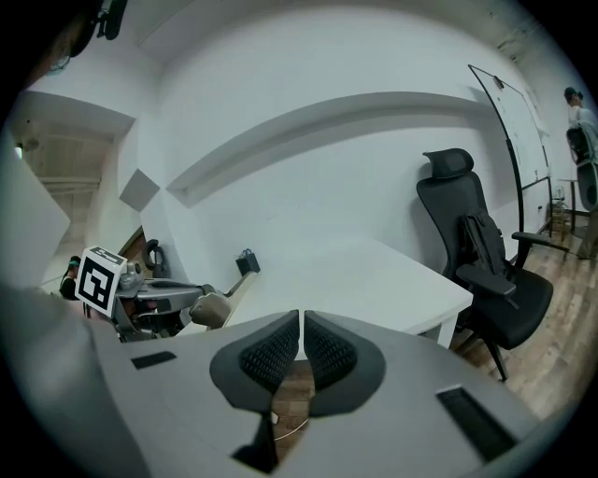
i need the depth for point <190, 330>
36.7 centimetres.
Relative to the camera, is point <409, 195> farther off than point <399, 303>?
Yes.
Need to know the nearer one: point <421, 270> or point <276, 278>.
Point <421, 270>.
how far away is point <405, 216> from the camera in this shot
72.7 centimetres.
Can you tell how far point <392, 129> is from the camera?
63.7 centimetres.
